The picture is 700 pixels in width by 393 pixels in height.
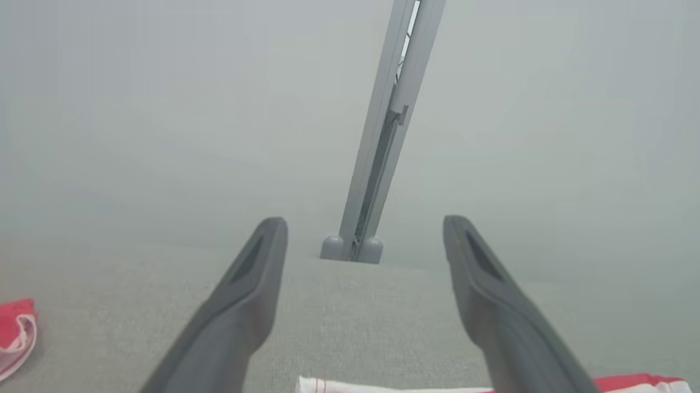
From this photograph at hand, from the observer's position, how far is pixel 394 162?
0.702 metres

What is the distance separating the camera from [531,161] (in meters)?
0.720

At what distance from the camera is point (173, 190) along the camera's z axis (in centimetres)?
67.2

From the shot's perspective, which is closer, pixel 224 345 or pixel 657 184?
pixel 224 345

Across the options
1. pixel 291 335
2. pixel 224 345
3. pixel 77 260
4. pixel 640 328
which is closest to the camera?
pixel 224 345

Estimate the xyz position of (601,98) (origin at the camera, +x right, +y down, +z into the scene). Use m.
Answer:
(0.448, -0.174, 0.674)

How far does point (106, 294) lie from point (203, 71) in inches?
14.52

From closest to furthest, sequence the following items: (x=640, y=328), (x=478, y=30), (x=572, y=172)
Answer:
(x=640, y=328) < (x=478, y=30) < (x=572, y=172)

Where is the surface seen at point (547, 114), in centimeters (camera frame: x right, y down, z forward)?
(35.1, -14.5, 68.2)

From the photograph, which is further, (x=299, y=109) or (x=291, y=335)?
(x=299, y=109)

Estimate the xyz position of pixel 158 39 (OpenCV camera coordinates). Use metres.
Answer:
(-0.267, -0.221, 0.567)

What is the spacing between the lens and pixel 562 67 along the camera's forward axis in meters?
0.646

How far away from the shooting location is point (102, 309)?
1.052 feet

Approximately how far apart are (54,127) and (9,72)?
0.294ft

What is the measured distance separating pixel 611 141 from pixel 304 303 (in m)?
0.662

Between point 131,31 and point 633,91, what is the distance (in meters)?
0.817

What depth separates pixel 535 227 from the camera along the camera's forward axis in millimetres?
786

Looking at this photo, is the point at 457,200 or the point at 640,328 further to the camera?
the point at 457,200

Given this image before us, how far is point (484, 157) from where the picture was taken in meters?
0.710

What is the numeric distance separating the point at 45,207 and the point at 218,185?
0.280 metres

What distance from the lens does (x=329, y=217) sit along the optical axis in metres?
0.730

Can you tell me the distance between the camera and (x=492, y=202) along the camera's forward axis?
2.472 ft

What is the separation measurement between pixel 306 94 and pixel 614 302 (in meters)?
0.535
